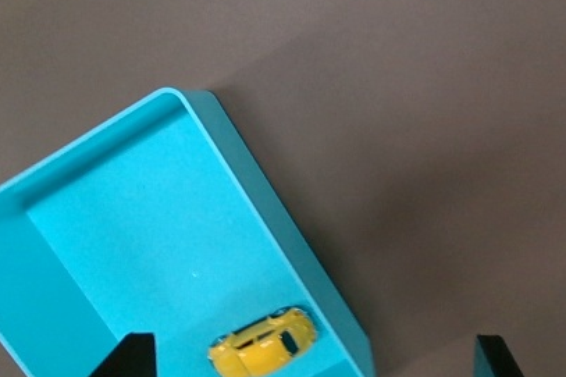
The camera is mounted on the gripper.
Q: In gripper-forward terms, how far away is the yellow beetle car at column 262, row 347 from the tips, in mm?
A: 319 millimetres
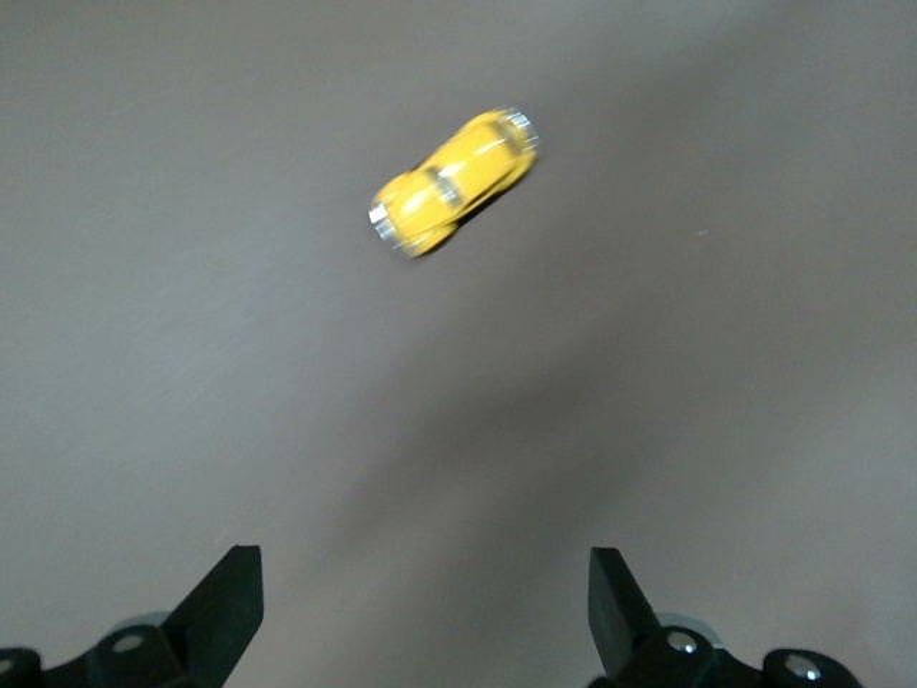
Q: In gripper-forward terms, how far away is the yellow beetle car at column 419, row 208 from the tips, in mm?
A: 185 millimetres
